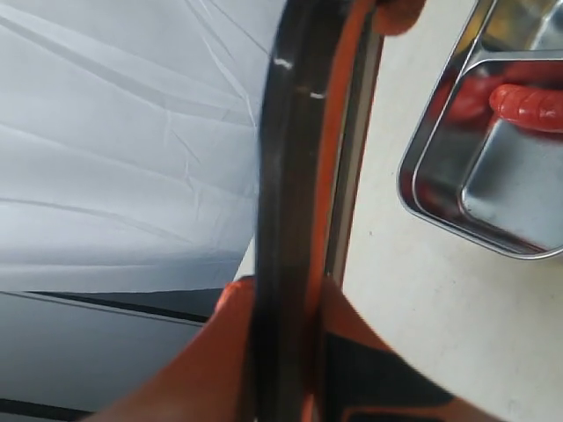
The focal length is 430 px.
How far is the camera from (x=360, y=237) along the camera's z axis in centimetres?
43.5

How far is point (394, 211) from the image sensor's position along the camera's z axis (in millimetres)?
406

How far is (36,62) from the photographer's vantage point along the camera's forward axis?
530 millimetres

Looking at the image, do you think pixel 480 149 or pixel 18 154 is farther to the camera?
pixel 18 154

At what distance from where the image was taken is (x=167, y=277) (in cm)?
71.8

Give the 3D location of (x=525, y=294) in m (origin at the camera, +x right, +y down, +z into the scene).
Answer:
(0.161, 0.068, 0.287)

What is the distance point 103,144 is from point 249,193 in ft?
0.74

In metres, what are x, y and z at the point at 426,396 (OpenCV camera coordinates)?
(0.021, 0.030, 0.063)

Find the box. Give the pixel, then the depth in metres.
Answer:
(440, 198), 0.339 metres

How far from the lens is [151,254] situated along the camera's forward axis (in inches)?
26.69

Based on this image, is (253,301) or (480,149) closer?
(253,301)

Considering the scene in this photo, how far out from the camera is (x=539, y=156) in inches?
12.14

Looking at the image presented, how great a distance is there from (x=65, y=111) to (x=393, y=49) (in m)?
0.41

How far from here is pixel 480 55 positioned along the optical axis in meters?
0.33

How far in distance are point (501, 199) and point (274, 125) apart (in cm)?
29.6

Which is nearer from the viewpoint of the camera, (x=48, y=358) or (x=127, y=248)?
(x=127, y=248)

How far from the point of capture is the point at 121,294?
3.066ft

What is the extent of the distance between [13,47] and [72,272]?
32.3cm
